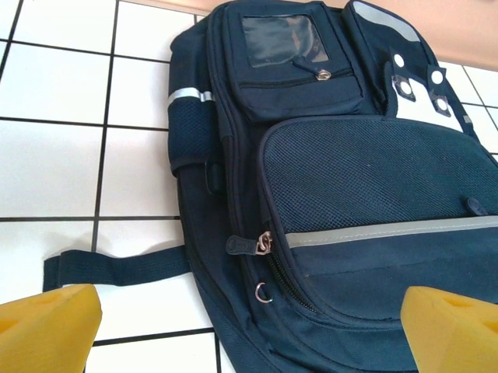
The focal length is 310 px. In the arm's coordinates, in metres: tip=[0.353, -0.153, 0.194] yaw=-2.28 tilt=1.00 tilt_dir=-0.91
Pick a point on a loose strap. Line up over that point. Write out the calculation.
Loose strap: pixel (117, 268)
Where the gripper would land: (181, 335)
Error right in the picture ≈ -0.058 m
Error up in the picture ≈ 0.048 m
Picture right, in the arm's axes = (cos(yaw), sin(yaw)) = (cos(-2.28), sin(-2.28)) = (-0.651, -0.759)
Picture up, in the arm's axes = (-sin(yaw), cos(yaw)) = (0.759, -0.651)
Move = error right · picture right + error up · picture up = -0.058 · (-0.651, -0.759) + 0.048 · (0.759, -0.651) = (0.074, 0.013) m
Goal = tip + move = (0.353, -0.153) + (0.074, 0.013) = (0.427, -0.140) m
Distance to move = √(0.074² + 0.013²) = 0.075 m
Lined up before moving (within 0.02 m)? 0.075 ≥ 0.02, so no
